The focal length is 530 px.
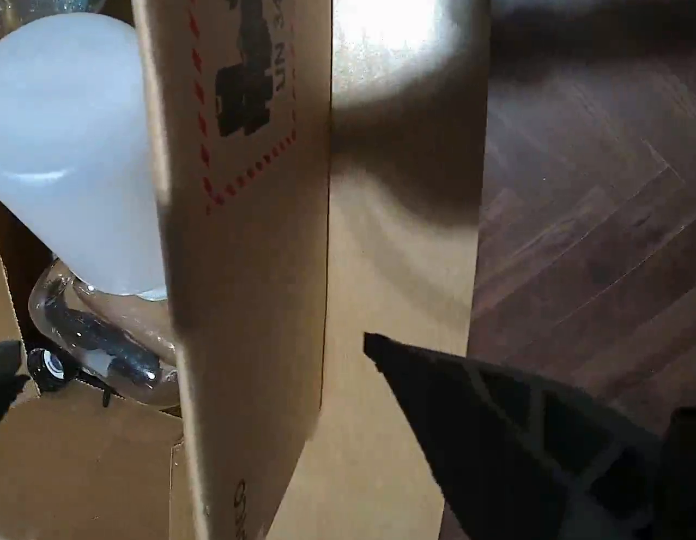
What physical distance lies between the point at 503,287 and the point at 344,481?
32.56 inches

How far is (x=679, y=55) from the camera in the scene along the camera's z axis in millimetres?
883

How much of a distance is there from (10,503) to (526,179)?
0.968 metres

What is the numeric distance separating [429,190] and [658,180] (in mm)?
886

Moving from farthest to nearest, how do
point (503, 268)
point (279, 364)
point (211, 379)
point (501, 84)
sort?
point (503, 268), point (501, 84), point (279, 364), point (211, 379)

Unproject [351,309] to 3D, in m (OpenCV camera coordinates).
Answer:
(0.004, 0.024, 0.316)

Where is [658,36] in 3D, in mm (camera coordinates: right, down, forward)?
(529, -373, 875)

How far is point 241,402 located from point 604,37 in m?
0.943

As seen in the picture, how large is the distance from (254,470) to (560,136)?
3.019 feet

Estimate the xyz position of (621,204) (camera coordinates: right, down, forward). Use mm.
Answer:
(502, -112, 1019)

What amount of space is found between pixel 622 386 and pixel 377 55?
3.754 ft

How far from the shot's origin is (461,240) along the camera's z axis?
11.18 inches

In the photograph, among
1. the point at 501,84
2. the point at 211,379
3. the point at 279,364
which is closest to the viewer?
the point at 211,379

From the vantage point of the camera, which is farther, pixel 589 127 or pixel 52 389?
pixel 589 127

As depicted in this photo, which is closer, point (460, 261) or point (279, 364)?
point (279, 364)

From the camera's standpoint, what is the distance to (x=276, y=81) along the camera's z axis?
0.188 metres

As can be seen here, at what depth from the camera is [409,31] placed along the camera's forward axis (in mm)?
244

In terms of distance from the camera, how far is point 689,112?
0.923m

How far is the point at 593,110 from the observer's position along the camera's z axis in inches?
37.50

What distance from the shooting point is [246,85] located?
0.163 m

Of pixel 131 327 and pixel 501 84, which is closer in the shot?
pixel 131 327

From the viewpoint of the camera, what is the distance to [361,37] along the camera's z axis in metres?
0.249

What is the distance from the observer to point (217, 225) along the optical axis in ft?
0.515
